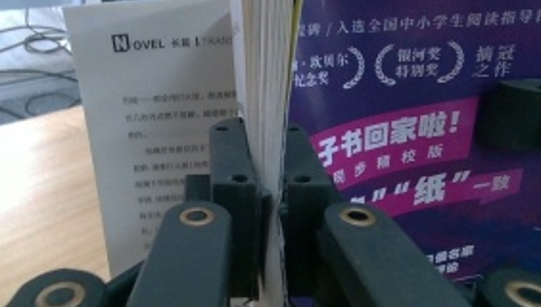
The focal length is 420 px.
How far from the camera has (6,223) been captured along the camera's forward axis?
1.035 feet

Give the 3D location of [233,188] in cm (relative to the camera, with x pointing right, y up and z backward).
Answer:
(-0.7, -0.7, -7.9)

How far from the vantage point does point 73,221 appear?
33.6 centimetres

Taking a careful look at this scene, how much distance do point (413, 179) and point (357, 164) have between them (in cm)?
2.4

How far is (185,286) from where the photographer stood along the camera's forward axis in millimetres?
57

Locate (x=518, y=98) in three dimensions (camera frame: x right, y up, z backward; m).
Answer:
(0.083, 0.018, -0.150)

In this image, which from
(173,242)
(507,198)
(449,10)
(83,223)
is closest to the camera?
(173,242)

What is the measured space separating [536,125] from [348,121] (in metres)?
0.062

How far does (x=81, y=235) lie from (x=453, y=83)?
29.4cm

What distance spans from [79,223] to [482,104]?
12.00 inches

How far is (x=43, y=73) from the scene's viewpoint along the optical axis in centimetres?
169.4

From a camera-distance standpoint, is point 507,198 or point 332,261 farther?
point 507,198

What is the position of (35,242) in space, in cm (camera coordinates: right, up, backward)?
(-18.5, -7.0, -30.8)

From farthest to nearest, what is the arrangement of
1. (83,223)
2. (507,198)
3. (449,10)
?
(83,223) > (507,198) > (449,10)

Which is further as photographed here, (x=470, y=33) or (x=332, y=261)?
(x=470, y=33)

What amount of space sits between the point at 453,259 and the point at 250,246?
13.6 centimetres

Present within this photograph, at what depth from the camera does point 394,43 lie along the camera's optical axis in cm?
14.8

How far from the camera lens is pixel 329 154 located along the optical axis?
0.157 metres

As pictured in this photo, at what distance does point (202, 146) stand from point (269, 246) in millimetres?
80

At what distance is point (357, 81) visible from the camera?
0.151 metres

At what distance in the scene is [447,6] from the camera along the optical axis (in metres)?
0.145

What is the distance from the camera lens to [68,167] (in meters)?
0.389
